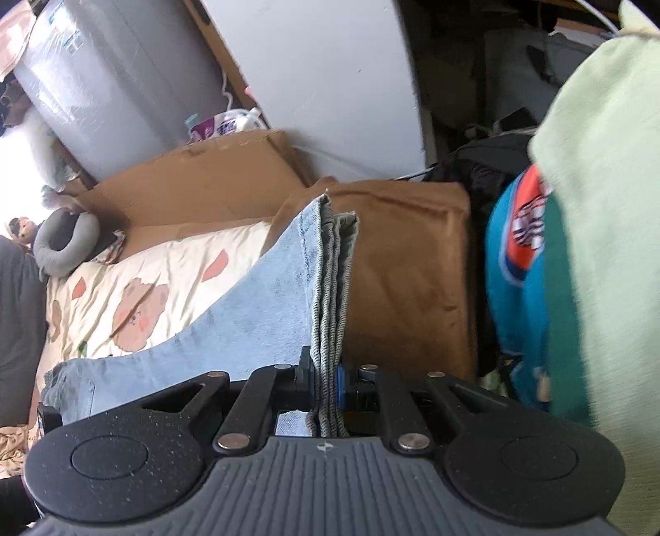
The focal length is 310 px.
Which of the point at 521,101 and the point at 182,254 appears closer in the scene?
the point at 521,101

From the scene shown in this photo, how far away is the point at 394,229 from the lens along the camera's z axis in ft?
1.240

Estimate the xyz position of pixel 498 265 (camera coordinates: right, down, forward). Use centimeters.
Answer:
(16.5, -1.9, 27.1)

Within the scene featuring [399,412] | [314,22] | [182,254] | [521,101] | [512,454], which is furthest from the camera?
[182,254]

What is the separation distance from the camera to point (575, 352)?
4.61 inches

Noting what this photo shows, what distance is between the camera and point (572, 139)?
11.5 cm

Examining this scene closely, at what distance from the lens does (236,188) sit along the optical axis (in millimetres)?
570

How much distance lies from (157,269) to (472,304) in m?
0.693

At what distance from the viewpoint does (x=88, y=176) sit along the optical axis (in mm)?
720

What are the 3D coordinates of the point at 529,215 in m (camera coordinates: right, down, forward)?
(0.165, -0.057, 0.213)

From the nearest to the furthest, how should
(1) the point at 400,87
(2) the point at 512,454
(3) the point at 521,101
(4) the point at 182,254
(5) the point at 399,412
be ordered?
(2) the point at 512,454 → (5) the point at 399,412 → (1) the point at 400,87 → (3) the point at 521,101 → (4) the point at 182,254

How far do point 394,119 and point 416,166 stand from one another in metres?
0.095

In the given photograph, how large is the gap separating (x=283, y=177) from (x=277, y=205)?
0.284ft

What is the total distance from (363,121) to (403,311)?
28.8 cm

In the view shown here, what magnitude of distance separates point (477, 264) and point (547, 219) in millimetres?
217

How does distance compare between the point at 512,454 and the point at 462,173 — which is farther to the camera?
the point at 462,173

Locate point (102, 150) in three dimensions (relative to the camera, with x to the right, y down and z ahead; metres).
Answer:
(-0.638, -0.375, 0.625)

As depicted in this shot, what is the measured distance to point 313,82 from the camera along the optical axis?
0.372m

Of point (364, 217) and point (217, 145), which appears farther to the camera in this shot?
point (217, 145)

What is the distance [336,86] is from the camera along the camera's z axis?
37.4 cm

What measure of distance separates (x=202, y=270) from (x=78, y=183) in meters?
0.607

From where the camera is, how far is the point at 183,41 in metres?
0.538

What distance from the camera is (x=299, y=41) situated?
1.035ft
